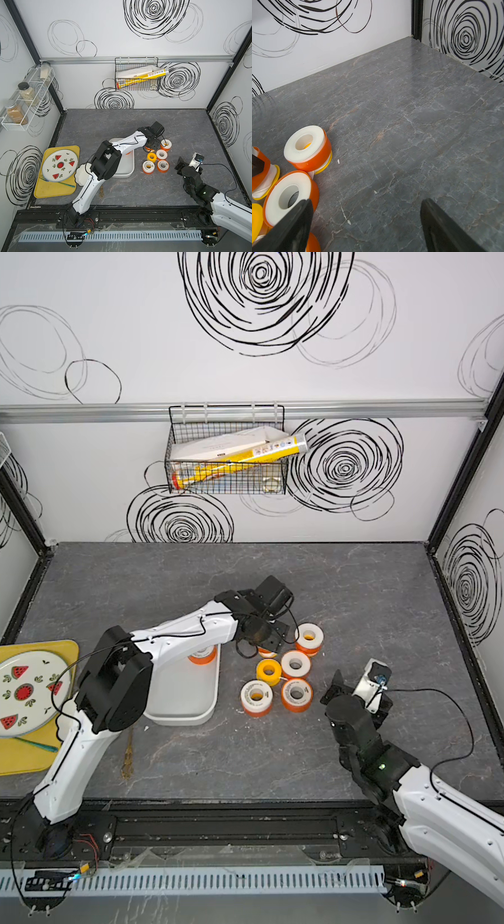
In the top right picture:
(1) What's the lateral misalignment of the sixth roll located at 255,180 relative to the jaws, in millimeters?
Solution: Roughly 167 millimeters left for the sixth roll located at 255,180.
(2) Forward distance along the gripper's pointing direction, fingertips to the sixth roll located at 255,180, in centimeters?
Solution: Looks like 9.1 centimeters.
